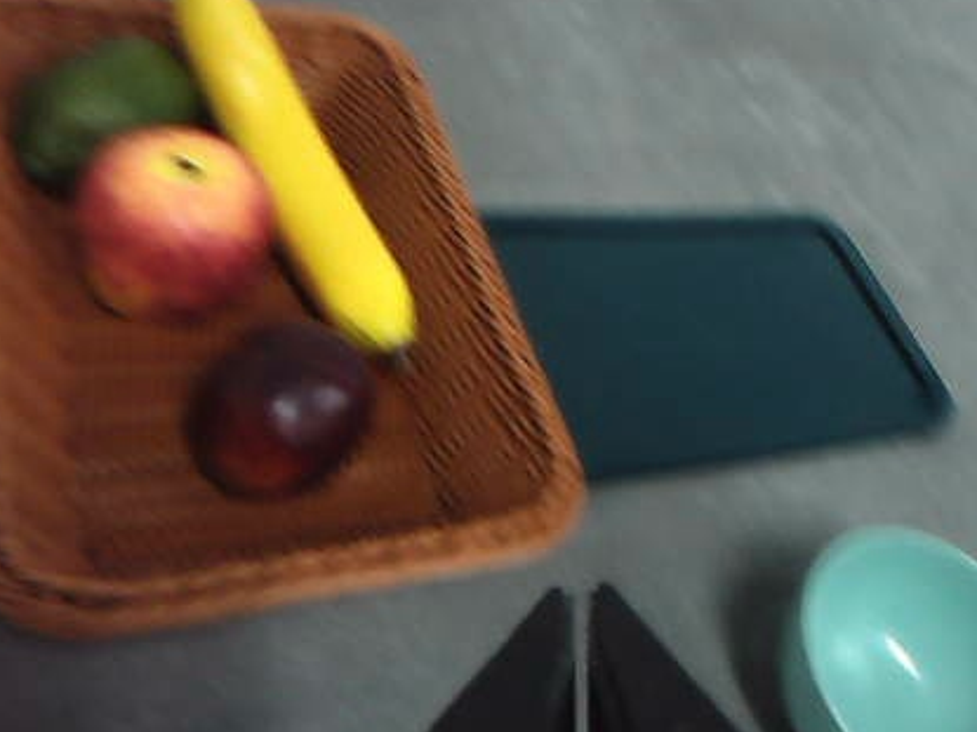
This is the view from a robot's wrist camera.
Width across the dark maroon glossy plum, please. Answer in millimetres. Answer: 65 millimetres
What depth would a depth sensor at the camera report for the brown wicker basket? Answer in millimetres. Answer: 367 millimetres
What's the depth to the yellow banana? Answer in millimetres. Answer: 431 millimetres
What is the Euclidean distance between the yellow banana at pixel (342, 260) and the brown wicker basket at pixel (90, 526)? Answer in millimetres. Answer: 137 millimetres
